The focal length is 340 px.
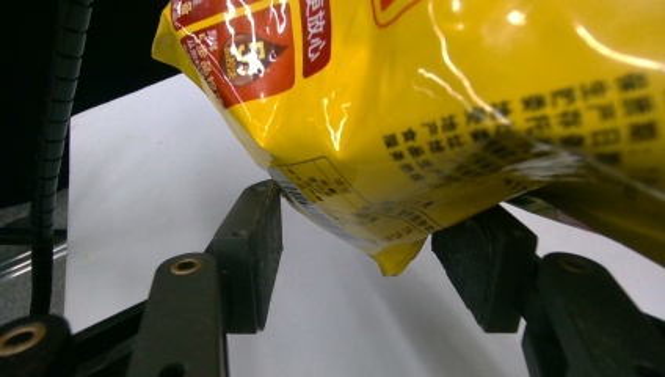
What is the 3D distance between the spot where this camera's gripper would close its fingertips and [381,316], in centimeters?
6.6

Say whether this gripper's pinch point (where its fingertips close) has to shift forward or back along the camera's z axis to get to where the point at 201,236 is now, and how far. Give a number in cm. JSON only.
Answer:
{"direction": "forward", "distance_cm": 8.8}

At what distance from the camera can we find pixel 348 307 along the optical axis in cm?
15.9

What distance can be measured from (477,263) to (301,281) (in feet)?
0.35

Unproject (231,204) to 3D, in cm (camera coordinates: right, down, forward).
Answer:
(-6.2, 1.0, 21.2)

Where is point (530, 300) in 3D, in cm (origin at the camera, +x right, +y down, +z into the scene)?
(4.2, 2.3, 7.0)

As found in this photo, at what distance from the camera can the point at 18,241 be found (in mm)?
1014

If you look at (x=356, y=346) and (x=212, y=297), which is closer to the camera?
(x=212, y=297)

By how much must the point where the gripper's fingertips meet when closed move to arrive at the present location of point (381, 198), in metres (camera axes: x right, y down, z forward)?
(0.000, -0.006, -0.049)

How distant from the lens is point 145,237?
206mm

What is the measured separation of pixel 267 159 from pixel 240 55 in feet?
0.07

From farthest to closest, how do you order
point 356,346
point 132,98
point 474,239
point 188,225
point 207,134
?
1. point 132,98
2. point 207,134
3. point 188,225
4. point 356,346
5. point 474,239

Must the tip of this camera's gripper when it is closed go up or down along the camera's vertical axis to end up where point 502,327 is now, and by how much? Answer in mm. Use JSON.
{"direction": "down", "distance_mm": 24}

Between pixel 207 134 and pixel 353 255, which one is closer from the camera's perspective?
pixel 353 255

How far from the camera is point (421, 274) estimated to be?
16.4 cm

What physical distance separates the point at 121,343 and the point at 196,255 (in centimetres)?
2.1

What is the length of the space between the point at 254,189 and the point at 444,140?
0.221 feet

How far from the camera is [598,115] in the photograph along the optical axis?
1.55 inches

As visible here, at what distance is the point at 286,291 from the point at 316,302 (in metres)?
0.02

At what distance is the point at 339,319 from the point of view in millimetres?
156

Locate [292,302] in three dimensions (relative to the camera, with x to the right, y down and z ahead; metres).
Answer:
(-0.019, 0.055, 0.165)

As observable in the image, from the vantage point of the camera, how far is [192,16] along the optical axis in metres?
0.07

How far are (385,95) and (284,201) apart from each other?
15.9 cm

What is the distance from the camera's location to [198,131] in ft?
0.86

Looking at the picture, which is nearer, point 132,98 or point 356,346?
point 356,346

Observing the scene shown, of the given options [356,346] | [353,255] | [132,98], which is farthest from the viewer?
[132,98]

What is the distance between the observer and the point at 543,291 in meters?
0.07
